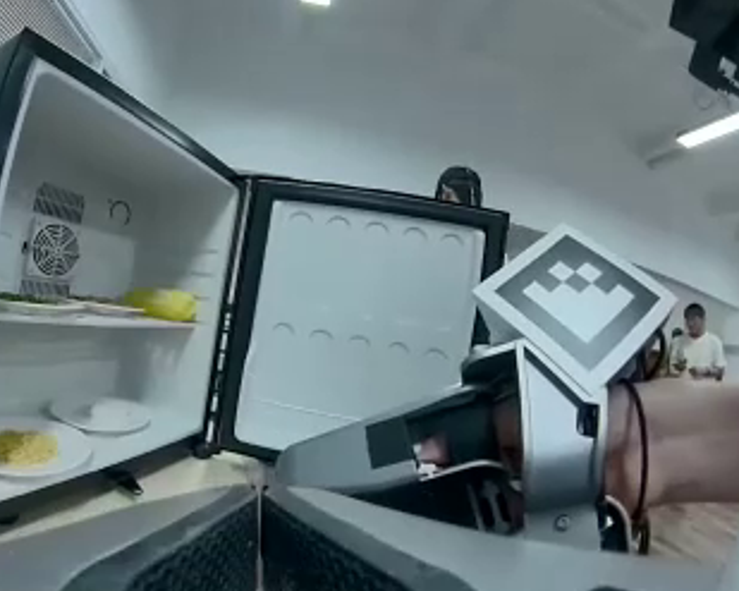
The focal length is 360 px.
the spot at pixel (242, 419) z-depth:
50.7 cm
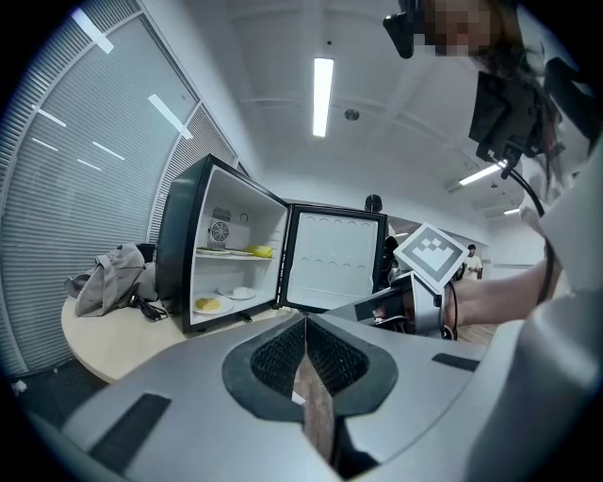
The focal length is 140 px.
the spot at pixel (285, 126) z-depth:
258.4 cm
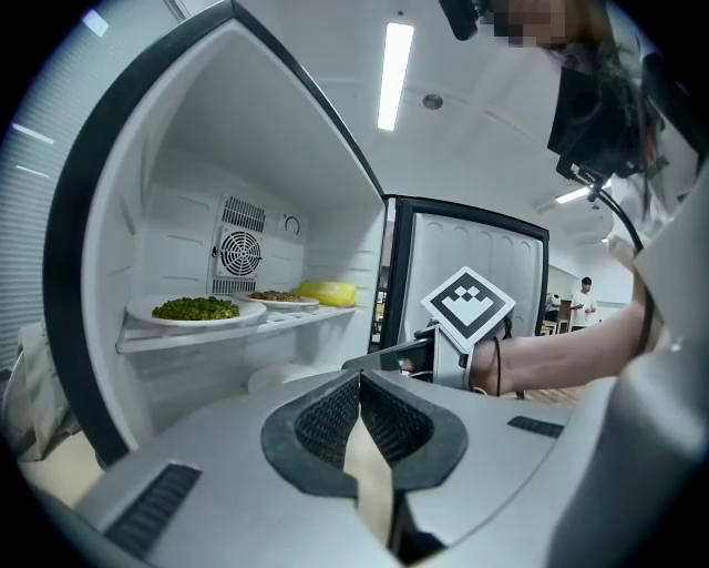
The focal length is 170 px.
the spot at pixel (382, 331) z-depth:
33.8 cm
